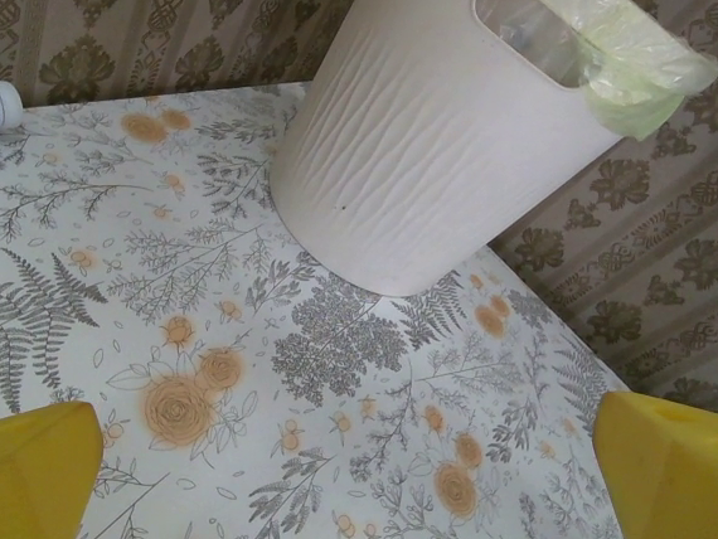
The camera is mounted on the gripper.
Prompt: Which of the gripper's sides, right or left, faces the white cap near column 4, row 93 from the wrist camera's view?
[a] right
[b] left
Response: b

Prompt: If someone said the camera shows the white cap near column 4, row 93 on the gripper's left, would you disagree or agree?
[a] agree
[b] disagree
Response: a

